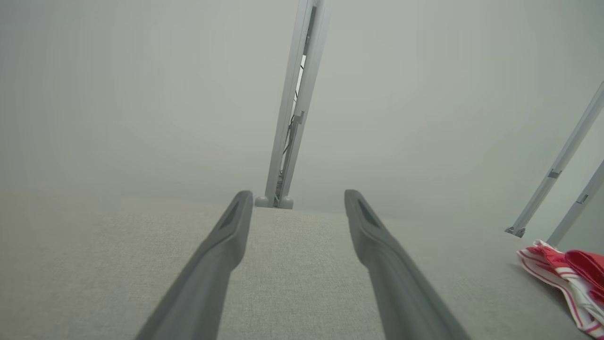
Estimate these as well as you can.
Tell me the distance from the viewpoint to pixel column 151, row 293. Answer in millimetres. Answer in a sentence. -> Pixel column 151, row 293 lies at roughly 201 mm from the camera.
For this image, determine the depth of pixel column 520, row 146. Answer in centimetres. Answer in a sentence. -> From the lens, pixel column 520, row 146 is about 77.9 cm away.
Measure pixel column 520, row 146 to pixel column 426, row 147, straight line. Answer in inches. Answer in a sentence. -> The actual distance between pixel column 520, row 146 and pixel column 426, row 147 is close to 14.8 in.
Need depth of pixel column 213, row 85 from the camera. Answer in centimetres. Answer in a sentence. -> The range from the camera to pixel column 213, row 85 is 54.5 cm.
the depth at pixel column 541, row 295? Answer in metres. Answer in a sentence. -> From the viewpoint of this photo, pixel column 541, row 295 is 0.319 m away.
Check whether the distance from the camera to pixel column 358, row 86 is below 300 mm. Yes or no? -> No.
